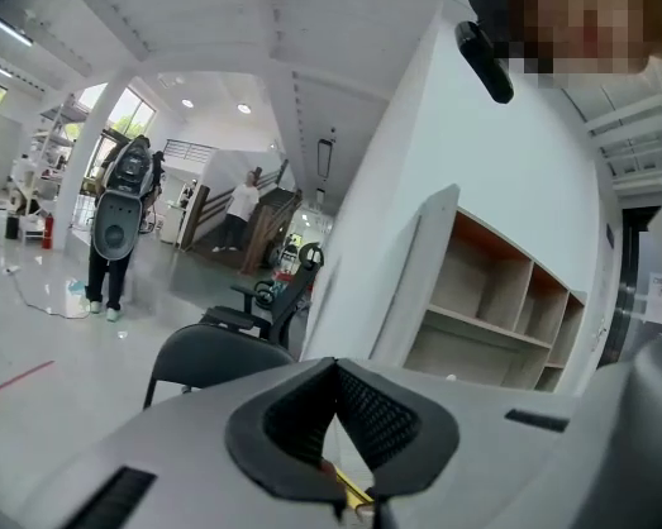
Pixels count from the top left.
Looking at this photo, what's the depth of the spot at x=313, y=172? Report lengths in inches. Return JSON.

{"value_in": 163.6}

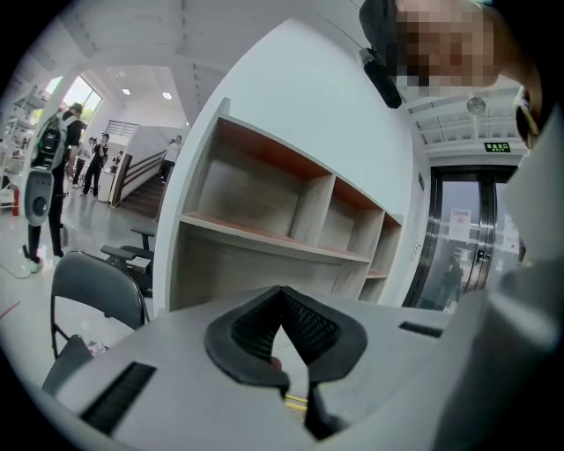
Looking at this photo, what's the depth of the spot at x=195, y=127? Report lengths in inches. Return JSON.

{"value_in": 11.5}

